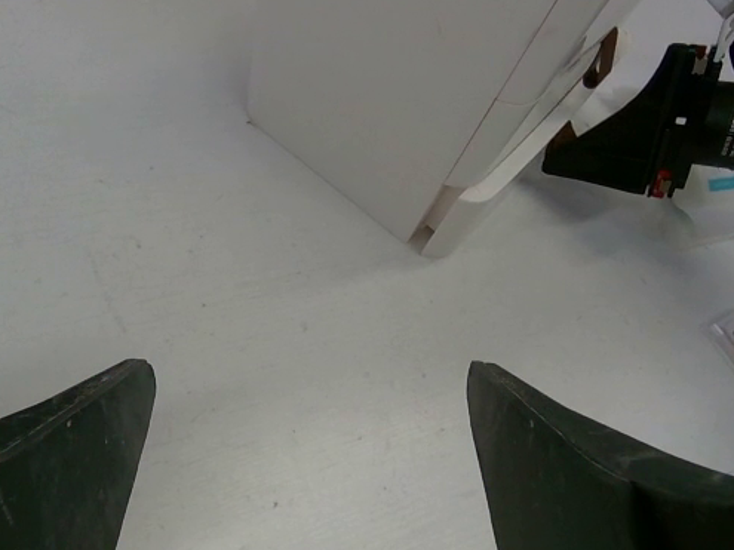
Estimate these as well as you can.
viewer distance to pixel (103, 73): 457 mm.
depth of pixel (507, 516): 117 mm.
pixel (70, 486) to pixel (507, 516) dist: 85 mm.
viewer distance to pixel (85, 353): 350 mm.
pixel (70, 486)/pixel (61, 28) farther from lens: Pixel (61, 28).
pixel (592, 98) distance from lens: 569 mm.
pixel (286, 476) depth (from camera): 347 mm.
